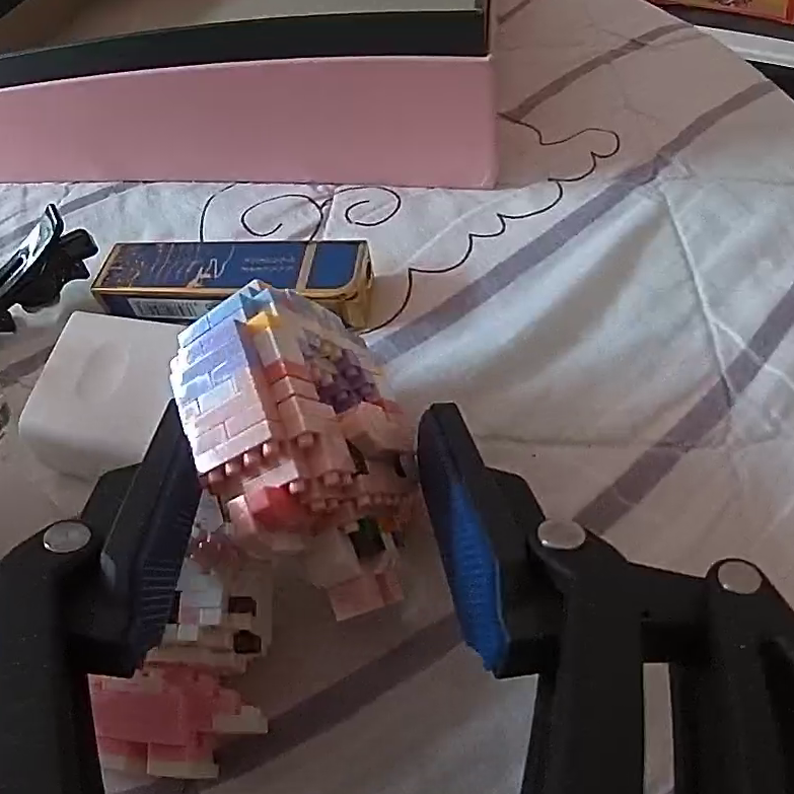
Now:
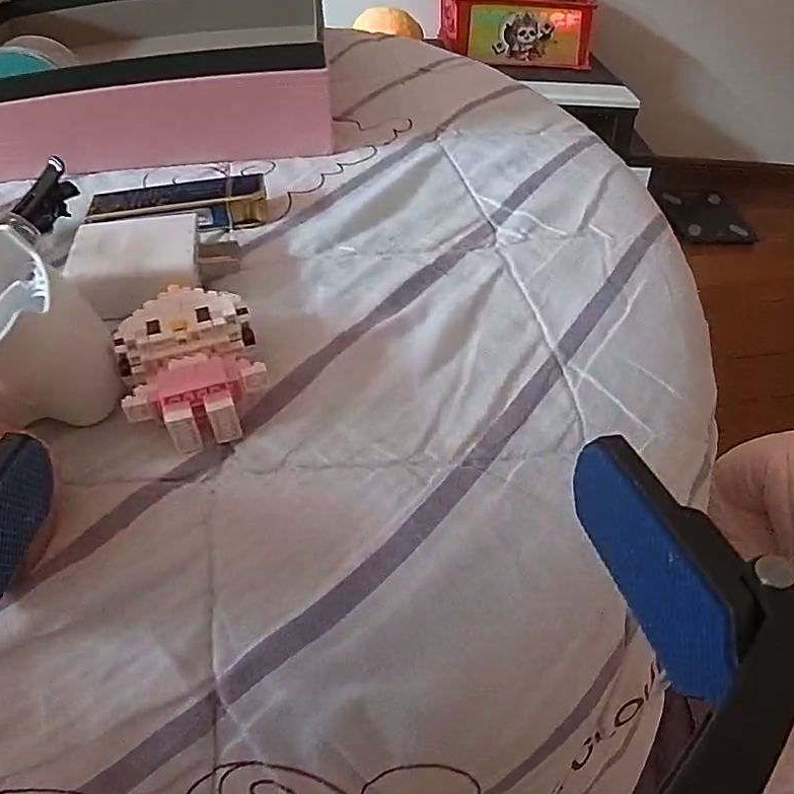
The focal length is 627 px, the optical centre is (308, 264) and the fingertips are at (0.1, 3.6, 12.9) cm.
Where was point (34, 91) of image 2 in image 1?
[86, 68]
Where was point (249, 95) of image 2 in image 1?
[374, 87]
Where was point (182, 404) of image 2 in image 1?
[118, 750]
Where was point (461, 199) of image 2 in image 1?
[686, 323]
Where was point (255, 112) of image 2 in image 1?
[381, 110]
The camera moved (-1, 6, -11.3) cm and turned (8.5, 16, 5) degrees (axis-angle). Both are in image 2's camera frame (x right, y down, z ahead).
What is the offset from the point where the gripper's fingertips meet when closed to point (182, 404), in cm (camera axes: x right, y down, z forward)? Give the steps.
In image 1: (118, 750)
Lens distortion: too large to triangulate
Estimated depth ≈ 17.0 cm
Right of the camera = (x − centre x) × depth / focal length = (182 − 308) × 17.0 / 627 = -3.4 cm
Down from the camera = (y − centre y) × depth / focal length = (404 − 264) × 17.0 / 627 = 3.8 cm
From the fingertips = (right, down, depth) − fingertips = (-3.4, 3.8, 17.0) − (0.1, 3.6, 12.9) = (-3.5, 0.2, 4.1) cm
Is that point where the fingertips would close? no
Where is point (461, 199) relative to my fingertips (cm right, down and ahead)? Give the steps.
In image 1: (686, 323)
Lens distortion: large, but it has little effect on this depth
With the camera's turn undone = (686, 323) rotated by (-8.5, -16, -5) degrees = (489, 384)
Disparity in y = 384 − 199 = 185 px
Pixels from centre = 384 − 264 = 120 px
Depth = (focal length × move down − pixels from centre × move ahead) / disparity = (627 × 6 − 120 × (-11.3)) / 185 = (3762 − (-1356)) / 185 = 5118 / 185 = 27.7 cm
Right of the camera ≈ 7.0 cm
Down from the camera ≈ -3.0 cm
From the fingertips = (right, down, depth) − fingertips = (7.0, -3.0, 27.7) − (0.1, 3.6, 12.9) = (6.9, -6.6, 14.8) cm
Is that point where the fingertips would close? no
